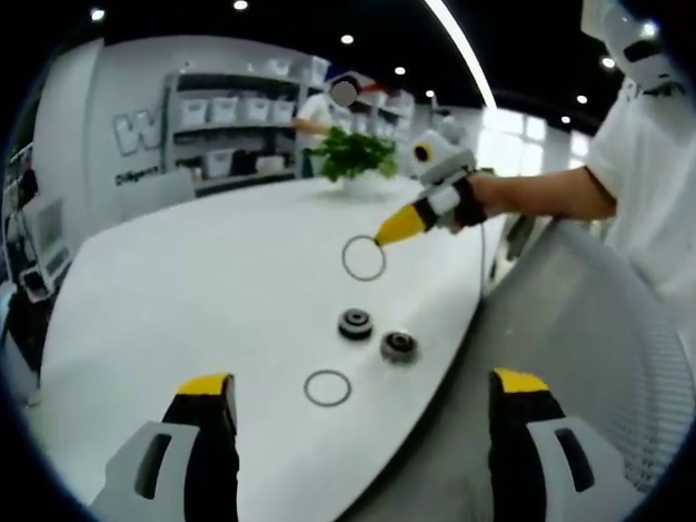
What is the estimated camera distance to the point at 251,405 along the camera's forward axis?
18.1 cm

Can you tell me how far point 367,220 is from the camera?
2.281 ft

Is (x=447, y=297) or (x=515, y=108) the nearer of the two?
(x=447, y=297)

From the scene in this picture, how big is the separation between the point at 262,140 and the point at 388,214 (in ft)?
8.455

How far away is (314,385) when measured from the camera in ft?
0.695

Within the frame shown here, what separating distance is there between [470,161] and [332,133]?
30.97 inches

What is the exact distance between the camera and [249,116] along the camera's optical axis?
5.890 ft

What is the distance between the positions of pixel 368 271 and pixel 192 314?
304 mm

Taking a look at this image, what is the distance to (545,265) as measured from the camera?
23.2cm

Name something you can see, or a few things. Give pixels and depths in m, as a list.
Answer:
- wheels [355,324]: 0.271 m

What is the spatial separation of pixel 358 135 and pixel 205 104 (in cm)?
169.9

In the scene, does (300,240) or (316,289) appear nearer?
(316,289)

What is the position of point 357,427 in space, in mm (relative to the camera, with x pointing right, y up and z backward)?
(7, -147, -171)

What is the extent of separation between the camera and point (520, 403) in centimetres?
6.0

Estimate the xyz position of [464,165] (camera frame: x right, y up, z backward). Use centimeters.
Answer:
(13.6, 11.4, -23.9)

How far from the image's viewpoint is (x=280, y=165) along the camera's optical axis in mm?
2559

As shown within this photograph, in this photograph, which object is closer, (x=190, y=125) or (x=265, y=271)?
(x=265, y=271)

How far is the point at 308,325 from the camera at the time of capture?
0.958 ft
